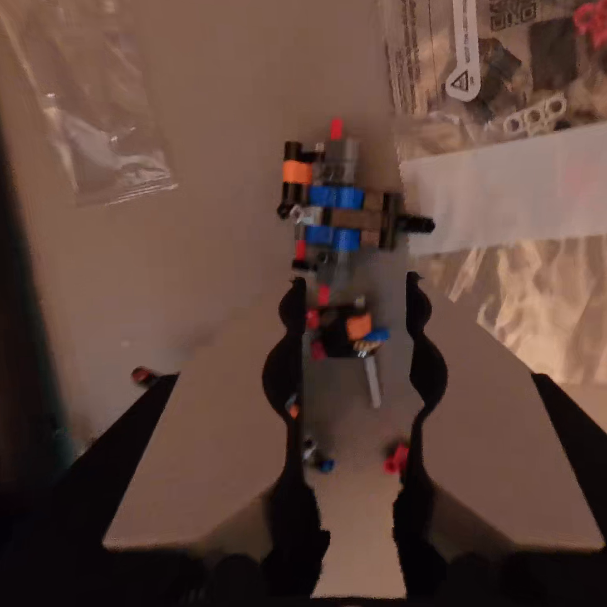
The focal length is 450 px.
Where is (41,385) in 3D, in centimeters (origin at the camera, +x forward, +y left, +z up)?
(27.9, 14.7, -4.8)

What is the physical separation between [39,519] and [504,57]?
0.658ft

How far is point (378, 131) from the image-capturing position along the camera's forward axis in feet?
0.642

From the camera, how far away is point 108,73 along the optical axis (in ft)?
0.768

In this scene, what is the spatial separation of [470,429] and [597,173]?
0.136 meters

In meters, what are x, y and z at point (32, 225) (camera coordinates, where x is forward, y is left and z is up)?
(0.271, 0.145, 0.042)

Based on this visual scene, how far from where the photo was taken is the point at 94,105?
0.241 metres

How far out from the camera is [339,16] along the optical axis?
194mm

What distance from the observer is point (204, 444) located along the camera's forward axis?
3.09 inches

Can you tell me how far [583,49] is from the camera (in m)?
0.159

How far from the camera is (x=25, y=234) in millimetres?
274

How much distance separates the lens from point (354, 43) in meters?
0.194

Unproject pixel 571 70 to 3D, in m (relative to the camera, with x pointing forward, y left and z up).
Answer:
(0.162, -0.103, 0.088)

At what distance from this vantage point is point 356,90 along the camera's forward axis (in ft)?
0.646
